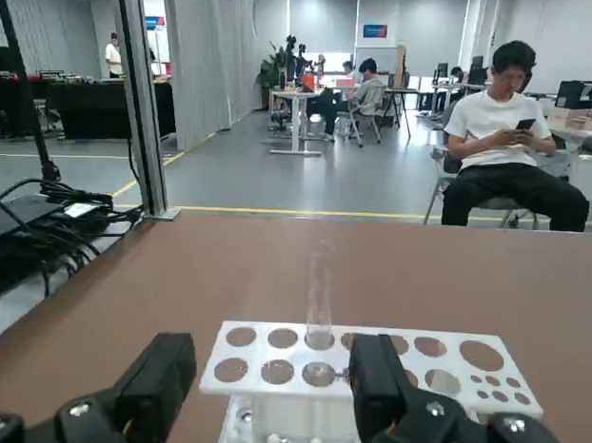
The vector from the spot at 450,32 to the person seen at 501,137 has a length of 496.9cm.
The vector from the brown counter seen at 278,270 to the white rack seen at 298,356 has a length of 30.3cm.
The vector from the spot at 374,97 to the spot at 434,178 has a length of 165.4cm.
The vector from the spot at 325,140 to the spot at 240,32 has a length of 256.6cm.
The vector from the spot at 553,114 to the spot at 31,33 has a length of 662.6cm.
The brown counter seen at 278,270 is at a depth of 56.5cm.
